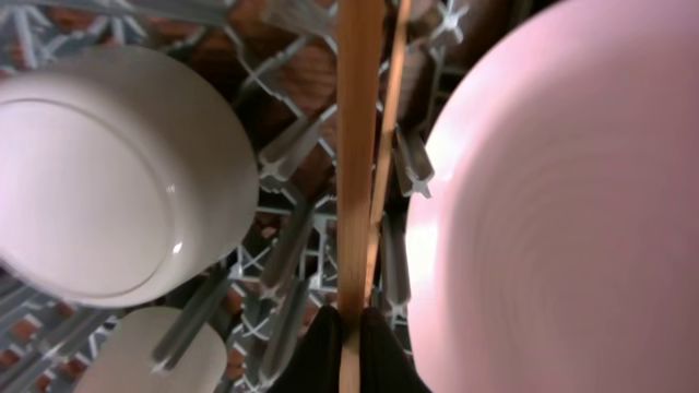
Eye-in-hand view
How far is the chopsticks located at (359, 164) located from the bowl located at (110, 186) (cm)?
10.9 cm
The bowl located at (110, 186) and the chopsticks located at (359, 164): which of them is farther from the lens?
The bowl
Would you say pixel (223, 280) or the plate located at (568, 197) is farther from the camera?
Pixel (223, 280)
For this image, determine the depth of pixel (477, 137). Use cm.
16.9 cm
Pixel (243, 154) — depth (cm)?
16.3 cm
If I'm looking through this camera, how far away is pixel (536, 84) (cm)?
16.0 cm
